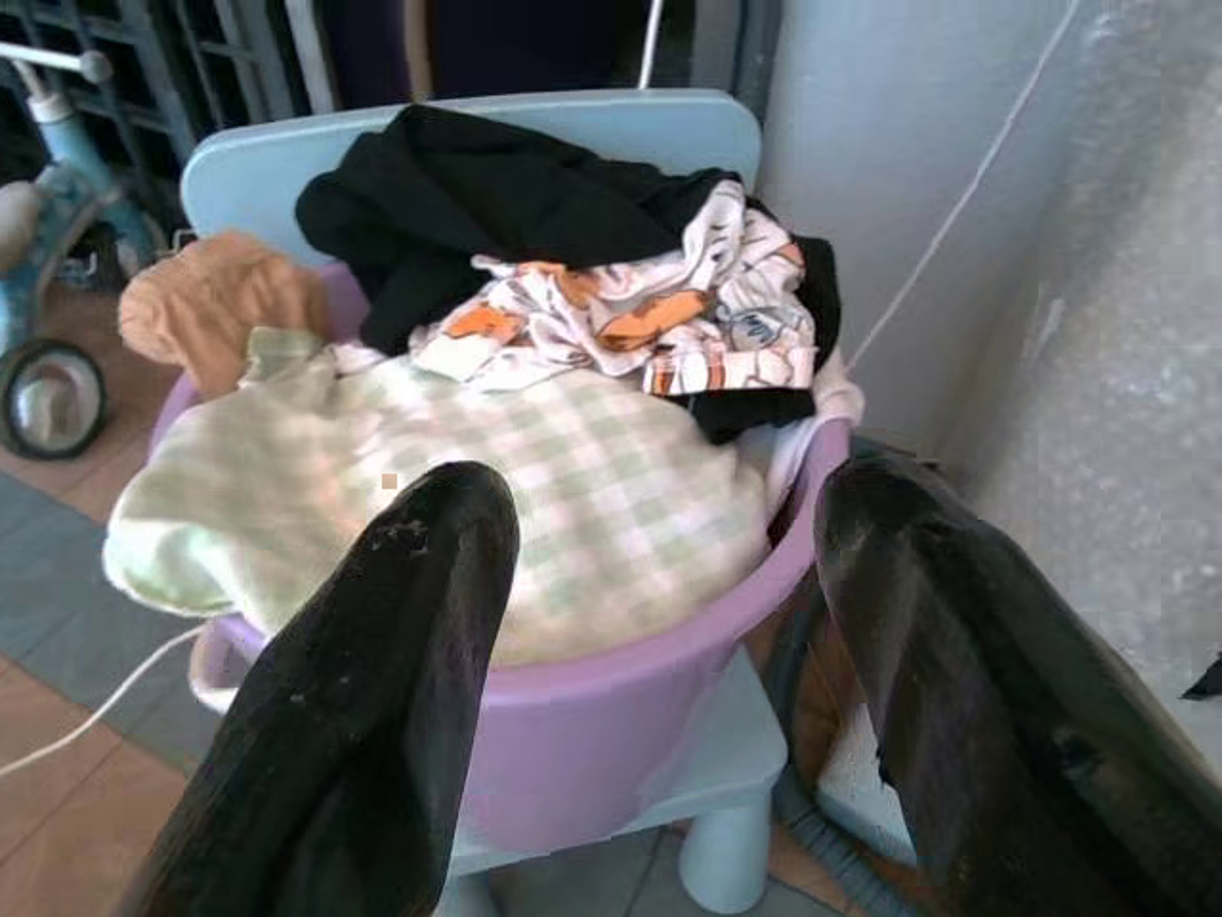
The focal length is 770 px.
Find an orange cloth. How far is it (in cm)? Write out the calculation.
Location: (188, 310)
Endpoints: (143, 355), (302, 267)
Apparent size = sqrt((302 - 143)**2 + (355 - 267)**2) = 182 px
True size ~ 9.6 cm
Distance from the camera = focal length * true size / apparent size = 770 * 9.6 / 182 = 40.6 cm
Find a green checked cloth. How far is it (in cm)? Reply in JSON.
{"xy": [642, 520], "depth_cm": 35.2}
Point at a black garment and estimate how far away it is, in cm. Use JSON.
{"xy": [430, 191], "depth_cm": 41.7}
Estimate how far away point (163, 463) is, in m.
0.321
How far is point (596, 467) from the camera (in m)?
0.357
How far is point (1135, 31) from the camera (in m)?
0.295
